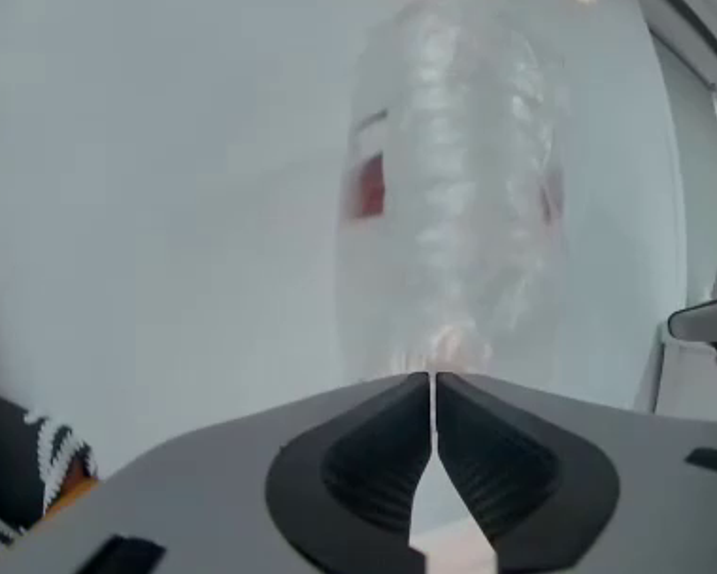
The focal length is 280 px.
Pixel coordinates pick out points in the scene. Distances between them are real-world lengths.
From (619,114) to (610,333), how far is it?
691 mm

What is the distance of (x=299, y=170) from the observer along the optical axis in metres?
0.483

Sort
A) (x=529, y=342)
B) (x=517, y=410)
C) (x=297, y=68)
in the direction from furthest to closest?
(x=529, y=342), (x=297, y=68), (x=517, y=410)

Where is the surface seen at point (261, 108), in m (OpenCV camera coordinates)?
(-0.193, -0.313, 0.463)

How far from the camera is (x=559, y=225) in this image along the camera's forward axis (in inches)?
21.24

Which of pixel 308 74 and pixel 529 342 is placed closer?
pixel 308 74

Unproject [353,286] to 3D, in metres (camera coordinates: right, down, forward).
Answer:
(-0.009, -0.001, 0.508)

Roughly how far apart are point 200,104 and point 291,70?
0.181 meters

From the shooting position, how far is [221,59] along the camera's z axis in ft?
1.452

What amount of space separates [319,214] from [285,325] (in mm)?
200

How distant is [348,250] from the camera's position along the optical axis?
50.3 cm

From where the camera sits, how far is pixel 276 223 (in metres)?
0.490

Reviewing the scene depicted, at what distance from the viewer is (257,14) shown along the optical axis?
1.422ft

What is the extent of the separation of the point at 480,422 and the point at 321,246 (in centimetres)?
44.5

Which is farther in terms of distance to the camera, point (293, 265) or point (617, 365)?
point (617, 365)

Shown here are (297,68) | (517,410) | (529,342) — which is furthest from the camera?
(529,342)

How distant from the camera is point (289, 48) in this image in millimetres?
451

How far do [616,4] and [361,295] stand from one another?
4.879 ft

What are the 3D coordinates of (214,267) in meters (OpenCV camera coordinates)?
(-0.249, -0.028, 0.489)

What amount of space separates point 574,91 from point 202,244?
0.959 metres

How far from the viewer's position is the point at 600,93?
20.22 inches

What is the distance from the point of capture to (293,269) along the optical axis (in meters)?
0.501

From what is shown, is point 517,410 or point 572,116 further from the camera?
point 572,116
